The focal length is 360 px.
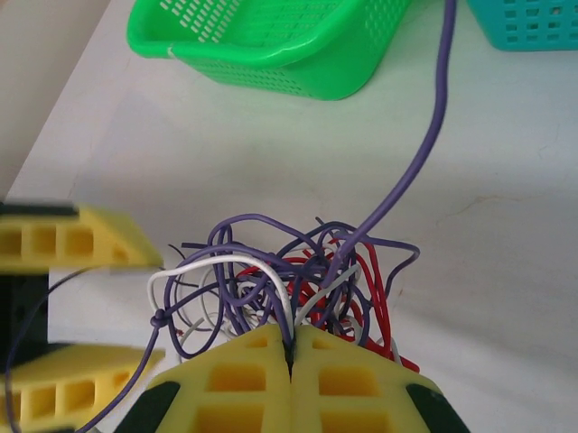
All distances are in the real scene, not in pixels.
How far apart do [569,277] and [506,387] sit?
66 mm

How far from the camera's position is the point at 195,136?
38.5 centimetres

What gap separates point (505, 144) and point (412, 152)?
0.057m

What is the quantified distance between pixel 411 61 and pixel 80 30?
2.242 ft

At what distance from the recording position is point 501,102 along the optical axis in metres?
0.233

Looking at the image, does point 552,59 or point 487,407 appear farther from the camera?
point 552,59

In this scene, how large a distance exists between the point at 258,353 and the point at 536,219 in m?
0.196

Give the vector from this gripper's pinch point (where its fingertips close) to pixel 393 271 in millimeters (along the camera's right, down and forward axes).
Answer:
(66, 2, 132)

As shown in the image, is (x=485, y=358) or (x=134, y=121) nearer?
(x=485, y=358)

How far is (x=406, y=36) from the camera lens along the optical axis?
29.0cm

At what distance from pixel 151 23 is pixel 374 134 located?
0.247 m

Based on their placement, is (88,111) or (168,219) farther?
(88,111)

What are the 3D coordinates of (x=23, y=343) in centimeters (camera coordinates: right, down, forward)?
(-12.5, 6.0, 16.7)

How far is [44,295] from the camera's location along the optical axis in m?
0.180

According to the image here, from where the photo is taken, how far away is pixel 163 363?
0.298 meters

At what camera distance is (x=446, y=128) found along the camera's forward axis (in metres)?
0.246

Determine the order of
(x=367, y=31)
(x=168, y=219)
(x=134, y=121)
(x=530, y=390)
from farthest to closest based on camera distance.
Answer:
1. (x=134, y=121)
2. (x=168, y=219)
3. (x=367, y=31)
4. (x=530, y=390)

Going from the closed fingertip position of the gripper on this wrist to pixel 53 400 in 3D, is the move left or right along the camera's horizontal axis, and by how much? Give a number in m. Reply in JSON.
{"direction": "left", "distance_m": 0.089}

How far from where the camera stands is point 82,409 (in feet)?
0.433

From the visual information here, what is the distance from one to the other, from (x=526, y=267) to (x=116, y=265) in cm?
20.8

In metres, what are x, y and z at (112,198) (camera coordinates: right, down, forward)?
(-0.211, -0.022, 0.426)

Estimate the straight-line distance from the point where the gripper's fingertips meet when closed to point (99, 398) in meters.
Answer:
0.089

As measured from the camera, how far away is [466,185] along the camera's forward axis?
226 mm

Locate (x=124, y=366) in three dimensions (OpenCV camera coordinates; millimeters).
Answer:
(-63, 58, 137)

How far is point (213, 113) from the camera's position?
384 mm

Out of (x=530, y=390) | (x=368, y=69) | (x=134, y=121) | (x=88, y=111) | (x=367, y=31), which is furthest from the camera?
(x=88, y=111)

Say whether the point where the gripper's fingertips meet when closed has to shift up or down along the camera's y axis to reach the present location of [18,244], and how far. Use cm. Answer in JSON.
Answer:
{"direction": "up", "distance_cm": 2.3}
